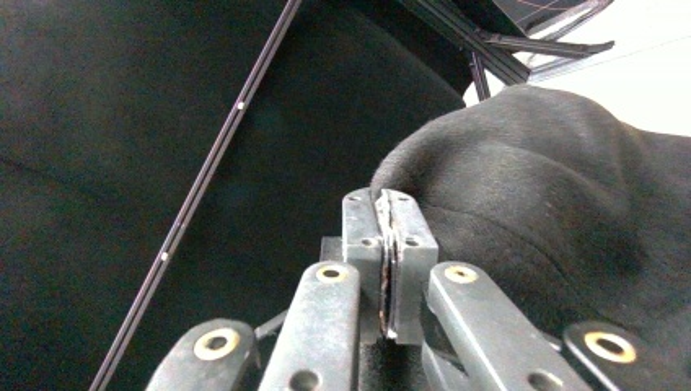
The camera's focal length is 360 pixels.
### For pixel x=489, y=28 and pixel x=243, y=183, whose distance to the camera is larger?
pixel x=489, y=28

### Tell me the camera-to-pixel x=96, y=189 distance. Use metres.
1.06

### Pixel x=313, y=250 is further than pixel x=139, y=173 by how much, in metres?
0.21

